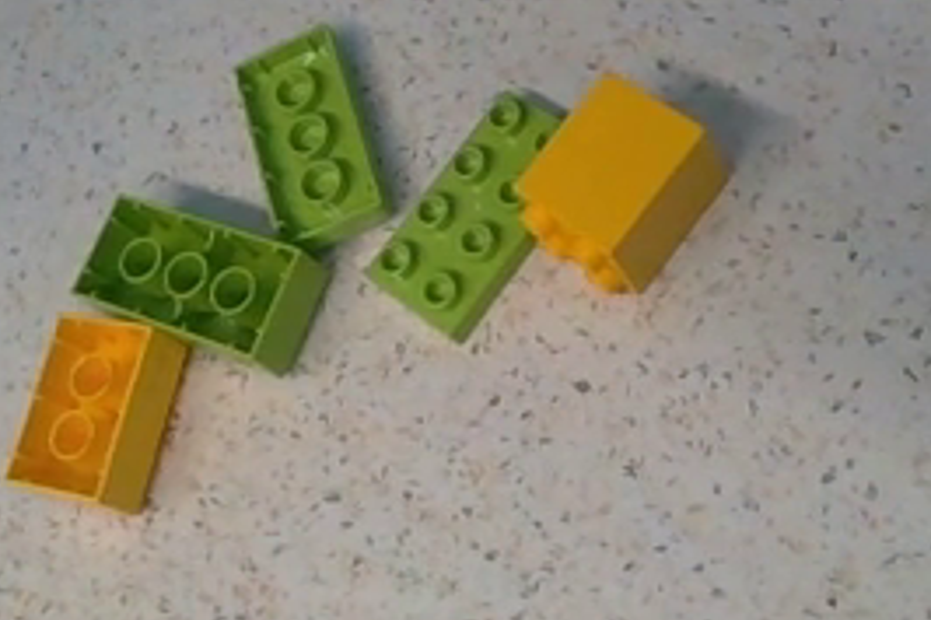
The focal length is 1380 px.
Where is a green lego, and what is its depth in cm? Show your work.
Position in the image: (460, 246)
Opposite edges: (413, 307), (558, 114)
Size in the image = √((558 - 413)² + (307 - 114)²) = 241 px
True size ≈ 6.4 cm
Distance from the camera = focal length × true size / size in the image = 1380 × 6.4 / 241 = 36.6 cm
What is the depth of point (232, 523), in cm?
35.7
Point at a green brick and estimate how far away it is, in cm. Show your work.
Position in the image: (302, 113)
Opposite edges: (255, 157), (363, 125)
Size in the image = √((363 - 255)² + (157 - 125)²) = 113 px
True size ≈ 3.3 cm
Distance from the camera = focal length × true size / size in the image = 1380 × 3.3 / 113 = 40.3 cm
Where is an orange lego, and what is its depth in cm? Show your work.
Position in the image: (110, 376)
Opposite edges: (72, 497), (124, 322)
Size in the image = √((124 - 72)² + (497 - 322)²) = 183 px
True size ≈ 4.7 cm
Distance from the camera = focal length × true size / size in the image = 1380 × 4.7 / 183 = 35.4 cm
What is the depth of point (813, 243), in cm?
33.7
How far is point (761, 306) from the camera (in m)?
0.335
